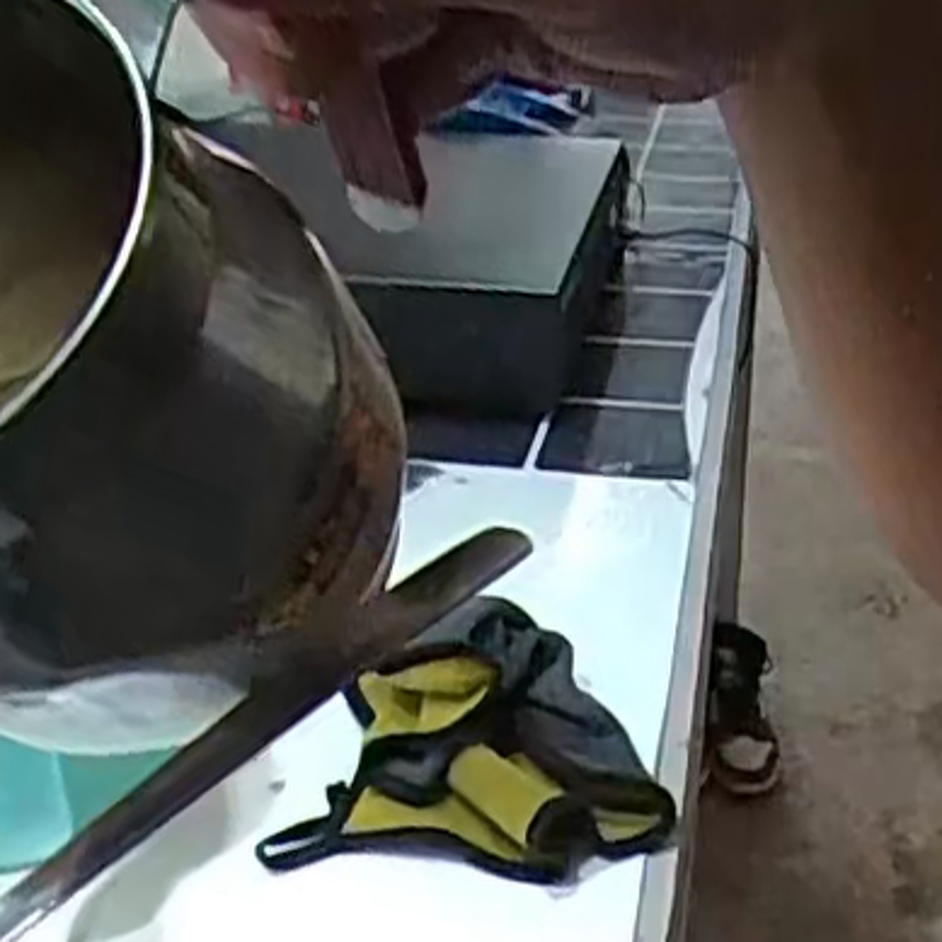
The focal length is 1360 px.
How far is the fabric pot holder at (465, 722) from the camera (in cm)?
56.4
